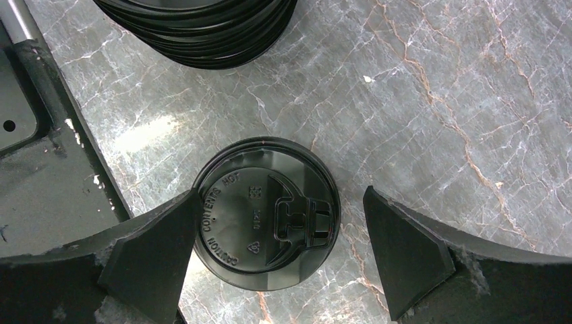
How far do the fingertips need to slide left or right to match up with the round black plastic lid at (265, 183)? left: 0.8 cm
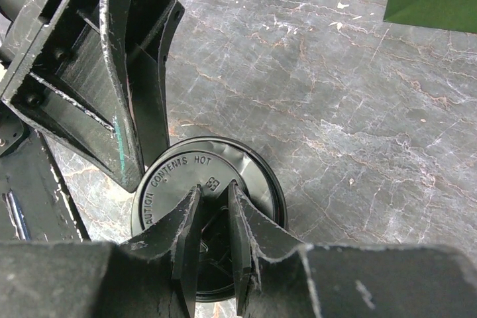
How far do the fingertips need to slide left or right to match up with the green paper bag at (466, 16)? right: 20.1 cm
